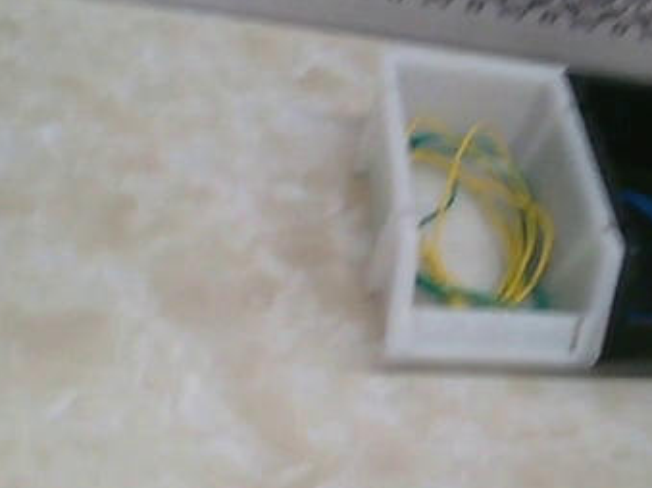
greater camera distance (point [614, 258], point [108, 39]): point [108, 39]
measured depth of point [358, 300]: 0.438 m
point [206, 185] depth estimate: 0.464 m
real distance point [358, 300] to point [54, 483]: 0.185 m
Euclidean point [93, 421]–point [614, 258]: 0.277 m
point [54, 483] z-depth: 0.349 m
